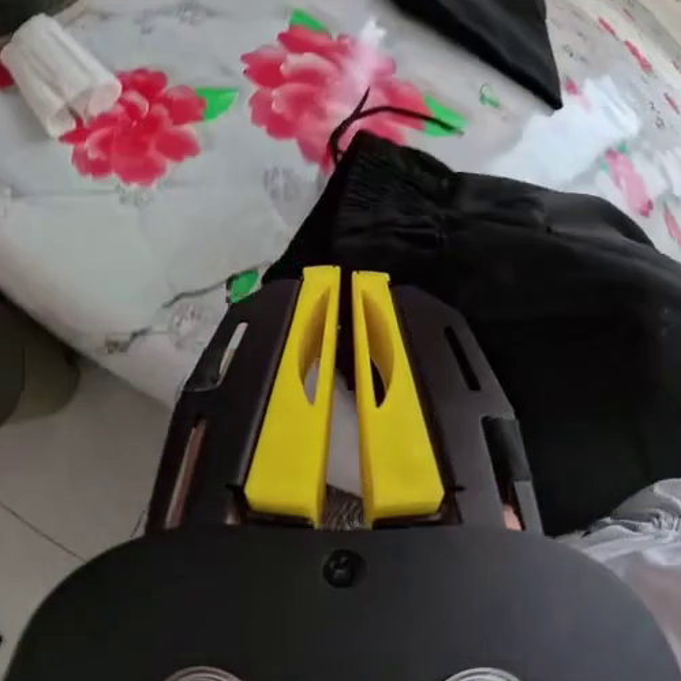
**Question:** Is the white roll near 59,75 set back farther from the camera than the folded black garment near 471,0? Answer yes or no.
**Answer:** No

**Question:** Where along the depth axis is the floral-covered bed near 239,178, counting from the camera, in centimetres? Digits only.
**Answer:** 32.1

**Question:** hey which is further back, pixel 115,523 or pixel 377,115
**Answer:** pixel 115,523

